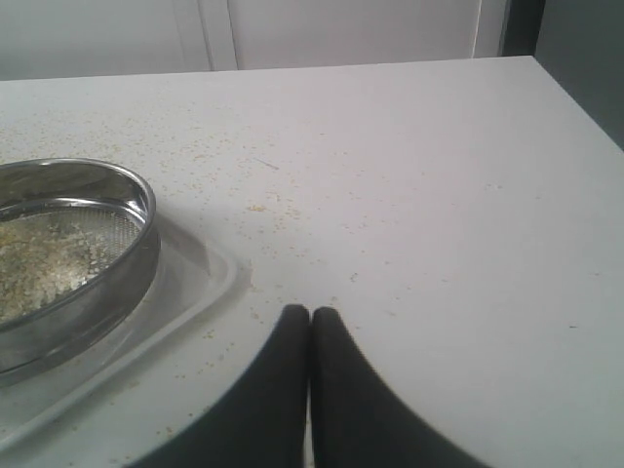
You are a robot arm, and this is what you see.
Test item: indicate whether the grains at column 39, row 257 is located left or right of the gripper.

The answer is left.

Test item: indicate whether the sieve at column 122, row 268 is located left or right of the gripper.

The answer is left.

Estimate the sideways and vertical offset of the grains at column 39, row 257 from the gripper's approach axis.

It's 18.7cm to the left and 7.6cm down.

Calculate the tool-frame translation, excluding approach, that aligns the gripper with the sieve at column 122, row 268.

The gripper should go 11.2cm to the left and 6.2cm down.

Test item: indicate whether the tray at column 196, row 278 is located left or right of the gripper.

The answer is left.

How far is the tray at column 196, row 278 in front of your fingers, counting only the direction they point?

20.9cm.

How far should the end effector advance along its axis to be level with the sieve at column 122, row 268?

Estimated 16.4cm.

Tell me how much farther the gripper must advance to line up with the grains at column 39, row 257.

Close to 20.8cm.

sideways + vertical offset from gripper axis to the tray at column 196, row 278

Aligning the claw with the tray at column 196, row 278 in gripper coordinates takes 7.9cm to the left and 9.3cm down.

